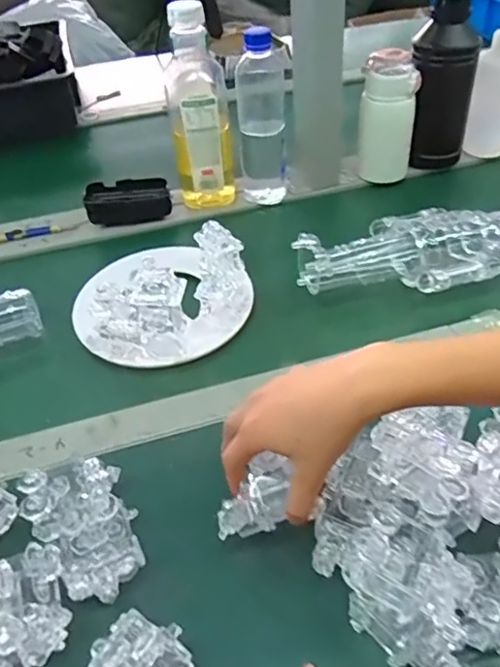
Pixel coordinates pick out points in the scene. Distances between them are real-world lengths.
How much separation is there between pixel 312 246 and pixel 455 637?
365 millimetres

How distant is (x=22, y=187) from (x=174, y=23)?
0.502m

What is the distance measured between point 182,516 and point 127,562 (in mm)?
55

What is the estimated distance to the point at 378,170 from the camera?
80.8 cm

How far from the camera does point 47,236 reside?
74.3 cm

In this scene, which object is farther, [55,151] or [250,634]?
[55,151]

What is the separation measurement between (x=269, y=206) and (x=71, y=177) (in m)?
0.434

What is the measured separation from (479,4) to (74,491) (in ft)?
4.297

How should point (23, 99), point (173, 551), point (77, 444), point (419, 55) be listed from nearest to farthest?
point (173, 551), point (77, 444), point (419, 55), point (23, 99)

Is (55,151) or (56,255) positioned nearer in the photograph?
(56,255)

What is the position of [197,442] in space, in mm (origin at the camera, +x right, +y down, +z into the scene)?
(-45, 93, 493)

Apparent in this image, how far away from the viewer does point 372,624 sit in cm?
36.7

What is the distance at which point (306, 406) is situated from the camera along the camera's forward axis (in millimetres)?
346

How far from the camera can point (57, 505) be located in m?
0.426

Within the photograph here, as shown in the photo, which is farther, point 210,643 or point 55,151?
point 55,151

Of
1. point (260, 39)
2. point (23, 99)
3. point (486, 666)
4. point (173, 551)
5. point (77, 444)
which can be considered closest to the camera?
point (486, 666)

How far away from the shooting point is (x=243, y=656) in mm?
390

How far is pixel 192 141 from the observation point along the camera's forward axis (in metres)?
0.706

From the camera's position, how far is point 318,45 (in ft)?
2.219

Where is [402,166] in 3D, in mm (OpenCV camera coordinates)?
(218, -239, 803)

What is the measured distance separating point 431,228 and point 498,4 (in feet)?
2.965

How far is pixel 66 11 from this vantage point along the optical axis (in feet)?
5.543

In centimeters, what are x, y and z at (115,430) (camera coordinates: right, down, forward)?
(-11.9, 8.6, 51.3)
